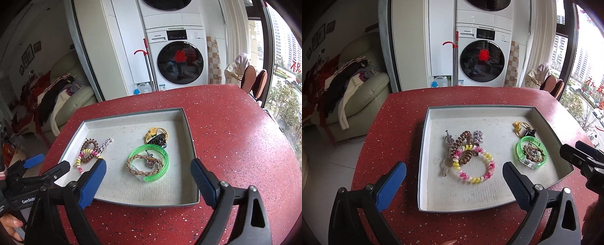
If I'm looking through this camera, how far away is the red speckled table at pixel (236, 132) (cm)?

21.5 centimetres

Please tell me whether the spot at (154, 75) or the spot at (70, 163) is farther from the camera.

the spot at (154, 75)

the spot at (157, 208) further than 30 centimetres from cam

no

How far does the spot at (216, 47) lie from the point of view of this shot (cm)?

86.8 centimetres

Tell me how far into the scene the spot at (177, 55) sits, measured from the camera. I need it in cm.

98.0 centimetres

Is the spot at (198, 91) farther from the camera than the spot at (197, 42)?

no

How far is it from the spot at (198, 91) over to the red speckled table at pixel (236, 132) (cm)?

21.3 centimetres

